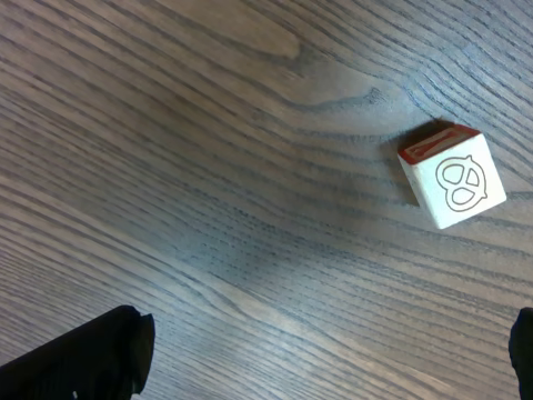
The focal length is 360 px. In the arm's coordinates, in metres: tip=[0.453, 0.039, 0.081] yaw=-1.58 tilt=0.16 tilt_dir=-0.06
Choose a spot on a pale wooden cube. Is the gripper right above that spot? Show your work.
Pale wooden cube: pixel (446, 162)
Where the gripper would land: (315, 217)
Gap right in the image ≈ 0.050 m
Gap up in the image ≈ 0.034 m
Image right, in the arm's axes = (cos(yaw), sin(yaw)) = (cos(-1.58), sin(-1.58)) = (-0.009, -1.000)
Image up, in the arm's axes = (-sin(yaw), cos(yaw)) = (1.000, -0.009)
Move = gap right * image right + gap up * image up = 0.050 * (-0.009, -1.000) + 0.034 * (1.000, -0.009) = (0.034, -0.050) m
New position = tip + move = (0.453, 0.039) + (0.034, -0.050) = (0.487, -0.011) m
Distance to move = sqrt(0.034^2 + (-0.050)^2) = 0.060 m
Lined up (within 0.02 m)? 0.060 >= 0.02, so no
